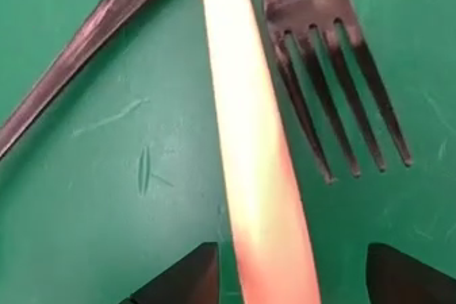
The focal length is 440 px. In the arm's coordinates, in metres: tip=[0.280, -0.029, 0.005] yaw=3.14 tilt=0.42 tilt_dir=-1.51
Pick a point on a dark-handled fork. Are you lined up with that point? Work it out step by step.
Dark-handled fork: at (307, 0)
Spot straight below the gripper: (294, 263)
Gap right in the image ~ 0.006 m
Gap up in the image ~ 0.071 m
Image right, in the arm's axes = (cos(yaw), sin(yaw)) = (cos(3.14), sin(3.14)) = (-1.000, 0.002)
Image up, in the arm's axes = (-sin(yaw), cos(yaw)) = (-0.002, -1.000)
Move = gap right * image right + gap up * image up = 0.006 * (-1.000, 0.002) + 0.071 * (-0.002, -1.000) = (-0.006, -0.071) m
New position = tip + move = (0.280, -0.029) + (-0.006, -0.071) = (0.274, -0.100) m
Distance to move = sqrt((-0.006)**2 + (-0.071)**2) = 0.071 m
Lined up (within 0.02 m)? 0.071 >= 0.02, so no
